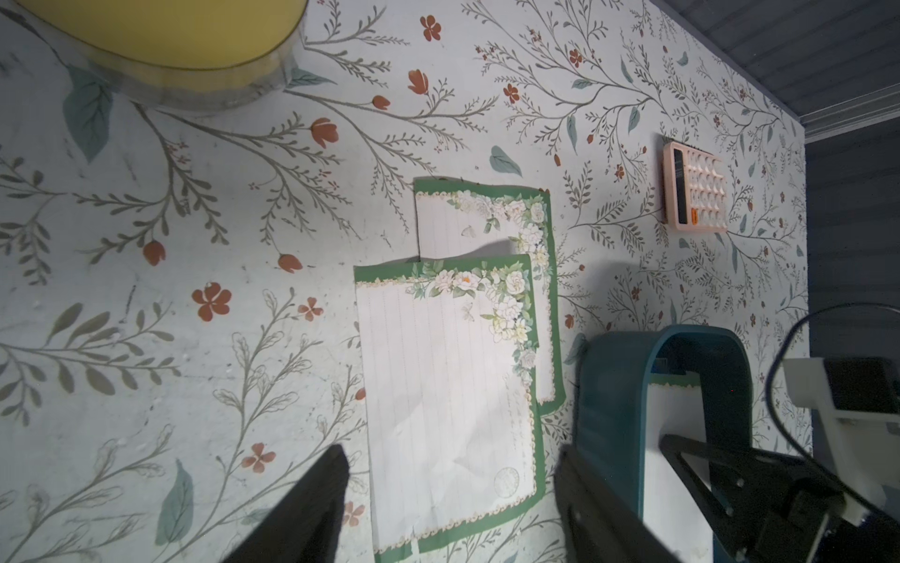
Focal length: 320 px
Input: If this photo were flipped vertically, top to bottom, would the cup be on the left or right side of the loose sheets?
Output: left
Input: Would you agree or disagree with calling it a mistake to say the calculator is right of the gripper from the camera's view?
Output: disagree
Input: In standard image pixel coordinates, would the check x(the cup) < x(the loose sheets) pass?
Output: yes
Input: If the storage box located at (613, 414) were pushed directly toward the centre of the photo, which way would it move in the image, left or right?
Output: left
Input: Is the calculator lost if only the right half of the frame is kept?
Output: no
Input: If the calculator and the loose sheets swapped places, would the calculator end up closer to the camera than it is now?
Output: yes
